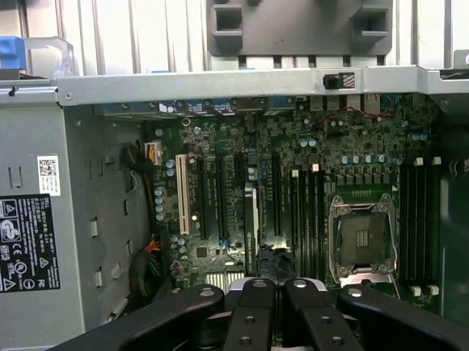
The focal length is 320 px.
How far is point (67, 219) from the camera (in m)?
0.206
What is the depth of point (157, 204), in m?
0.352
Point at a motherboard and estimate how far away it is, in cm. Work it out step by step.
Position in the image: (279, 189)
Edges: (154, 197), (437, 202)
Span in the image = sqrt((437 - 154)**2 + (202 - 197)**2) = 283 px
Physical span ~ 32.2 cm
Depth = focal length * physical span / span in the image = 320 * 32.2 / 283 = 36.4 cm
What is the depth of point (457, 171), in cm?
33.7
